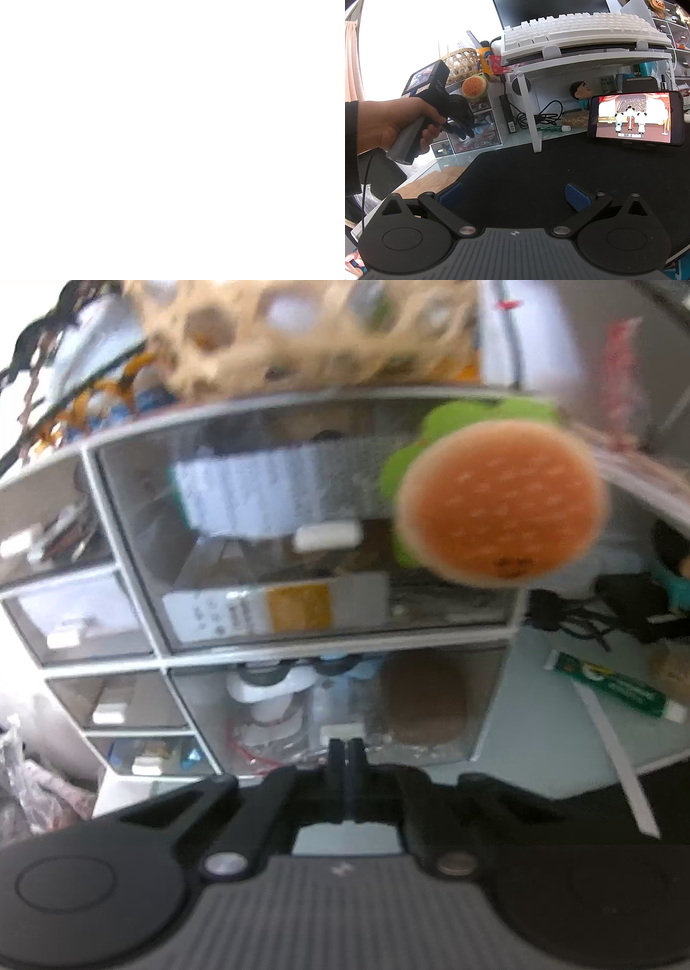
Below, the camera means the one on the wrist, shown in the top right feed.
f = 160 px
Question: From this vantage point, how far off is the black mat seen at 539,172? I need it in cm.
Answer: 21.6 centimeters

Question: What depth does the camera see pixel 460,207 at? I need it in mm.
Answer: 181 millimeters

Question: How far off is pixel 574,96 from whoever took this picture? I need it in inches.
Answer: 16.3 inches

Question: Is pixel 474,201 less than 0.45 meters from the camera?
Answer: yep

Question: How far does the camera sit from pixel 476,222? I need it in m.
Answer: 0.150 meters

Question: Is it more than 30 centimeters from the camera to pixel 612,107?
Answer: nope

